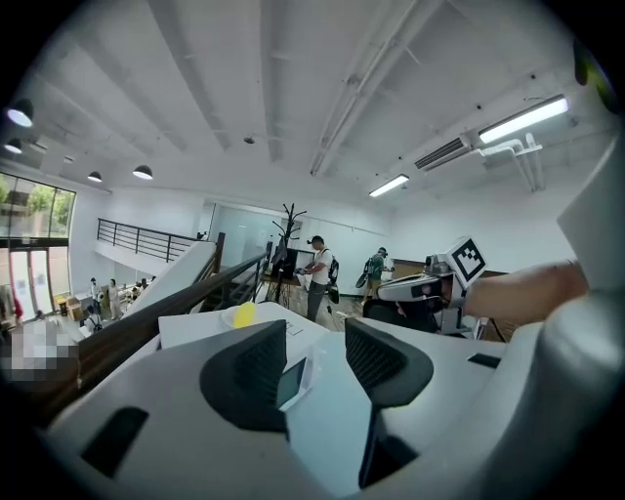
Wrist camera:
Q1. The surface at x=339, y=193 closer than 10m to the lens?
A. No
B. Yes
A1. B

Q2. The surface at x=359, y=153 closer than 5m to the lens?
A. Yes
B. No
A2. A

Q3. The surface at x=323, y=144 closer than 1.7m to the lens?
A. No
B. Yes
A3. A

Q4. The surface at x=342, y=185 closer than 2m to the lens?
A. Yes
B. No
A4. B

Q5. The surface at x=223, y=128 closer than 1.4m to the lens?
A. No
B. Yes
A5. A

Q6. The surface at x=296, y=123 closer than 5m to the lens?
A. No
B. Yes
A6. B

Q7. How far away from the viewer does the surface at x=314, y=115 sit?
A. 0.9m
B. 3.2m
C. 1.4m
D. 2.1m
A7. D

